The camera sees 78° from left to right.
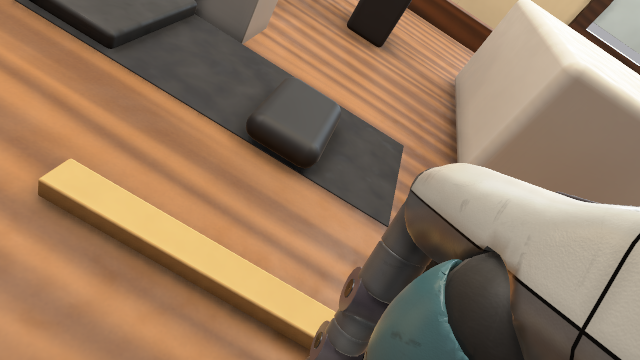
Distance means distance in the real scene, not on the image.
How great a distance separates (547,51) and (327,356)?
544mm

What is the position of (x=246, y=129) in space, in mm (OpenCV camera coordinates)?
(-79, -55, 429)

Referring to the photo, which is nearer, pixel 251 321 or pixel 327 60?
pixel 251 321

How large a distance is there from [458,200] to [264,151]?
1.089 ft

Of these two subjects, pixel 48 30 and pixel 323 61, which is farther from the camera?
pixel 323 61

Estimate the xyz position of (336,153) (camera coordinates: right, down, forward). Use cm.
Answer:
(2.0, -3.3, 49.3)

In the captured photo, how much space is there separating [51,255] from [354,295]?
21.0 centimetres

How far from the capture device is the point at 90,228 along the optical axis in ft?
0.930

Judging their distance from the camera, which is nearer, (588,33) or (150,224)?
(150,224)

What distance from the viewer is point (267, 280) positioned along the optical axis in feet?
0.990

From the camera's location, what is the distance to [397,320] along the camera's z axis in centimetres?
10.1

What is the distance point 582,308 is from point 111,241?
291mm

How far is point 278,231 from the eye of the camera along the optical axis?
0.365m

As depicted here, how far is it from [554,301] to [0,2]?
0.527 metres

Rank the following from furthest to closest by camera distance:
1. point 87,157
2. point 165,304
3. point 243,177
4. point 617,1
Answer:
point 617,1 > point 243,177 > point 87,157 > point 165,304

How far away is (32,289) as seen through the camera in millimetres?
241

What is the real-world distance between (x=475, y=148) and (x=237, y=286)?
0.434 m

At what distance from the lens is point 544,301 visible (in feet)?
0.246

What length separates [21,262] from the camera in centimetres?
24.8

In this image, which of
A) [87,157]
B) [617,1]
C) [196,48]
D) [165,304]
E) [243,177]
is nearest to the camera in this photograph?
[165,304]

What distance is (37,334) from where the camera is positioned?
0.227 meters

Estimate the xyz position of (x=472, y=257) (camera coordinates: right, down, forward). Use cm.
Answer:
(3.8, 1.9, 9.8)

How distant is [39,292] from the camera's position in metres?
0.241
